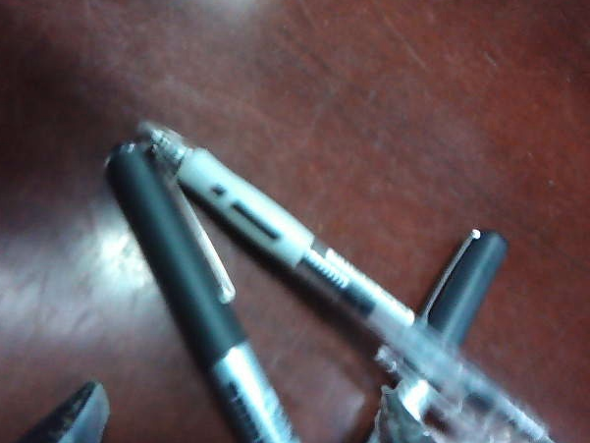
| the pen near (x=215, y=339) side-to-side offset (cm; positive means right) | -0.7 |
| the pen near (x=215, y=339) z-depth (cm) | 10.3 |
| the pen near (x=215, y=339) offset above or below gripper aim (wrist camera) (cm; positive means up) | +0.5 |
